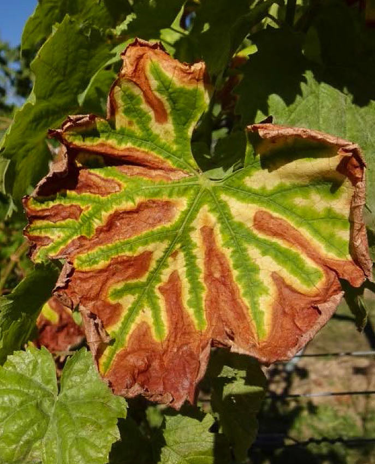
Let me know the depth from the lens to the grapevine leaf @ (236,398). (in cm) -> 34.1
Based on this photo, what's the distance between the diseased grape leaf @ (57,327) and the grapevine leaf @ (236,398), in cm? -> 9.2
